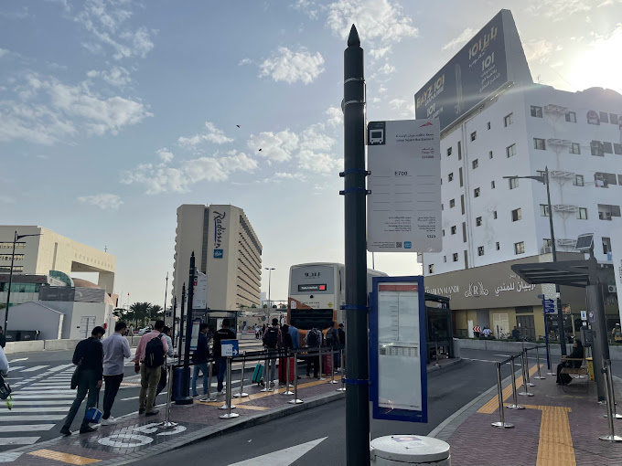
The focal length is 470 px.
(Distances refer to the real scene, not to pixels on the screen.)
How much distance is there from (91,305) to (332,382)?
37725mm

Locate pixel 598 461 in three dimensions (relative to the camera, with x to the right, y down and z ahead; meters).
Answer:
(3.84, 3.06, 6.23)

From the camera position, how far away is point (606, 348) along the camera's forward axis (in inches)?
419

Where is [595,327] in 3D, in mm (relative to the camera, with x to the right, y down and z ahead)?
(6567, 2182, 10758)

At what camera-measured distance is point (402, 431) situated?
28.0 ft

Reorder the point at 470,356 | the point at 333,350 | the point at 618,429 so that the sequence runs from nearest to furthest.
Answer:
the point at 618,429 → the point at 333,350 → the point at 470,356

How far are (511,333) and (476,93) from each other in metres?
27.4

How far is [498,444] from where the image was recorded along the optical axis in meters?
7.21

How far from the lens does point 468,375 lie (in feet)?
57.8

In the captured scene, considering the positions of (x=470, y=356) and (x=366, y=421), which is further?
(x=470, y=356)

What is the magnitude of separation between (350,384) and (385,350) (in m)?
0.41

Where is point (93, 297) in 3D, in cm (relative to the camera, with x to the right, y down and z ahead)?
(-2193, 651, 4712)

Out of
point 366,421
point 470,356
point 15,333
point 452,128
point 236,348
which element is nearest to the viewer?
point 366,421

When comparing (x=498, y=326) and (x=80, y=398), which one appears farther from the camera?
(x=498, y=326)

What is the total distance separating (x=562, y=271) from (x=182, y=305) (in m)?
11.2

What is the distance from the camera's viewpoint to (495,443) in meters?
7.27

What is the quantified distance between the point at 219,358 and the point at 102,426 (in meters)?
3.62

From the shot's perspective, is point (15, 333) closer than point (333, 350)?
No

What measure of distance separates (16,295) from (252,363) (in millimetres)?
67478

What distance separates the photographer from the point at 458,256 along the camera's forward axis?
2015 inches

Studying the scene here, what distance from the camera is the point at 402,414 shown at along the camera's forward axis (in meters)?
3.73

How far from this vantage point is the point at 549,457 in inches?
254

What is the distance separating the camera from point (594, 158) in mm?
44625
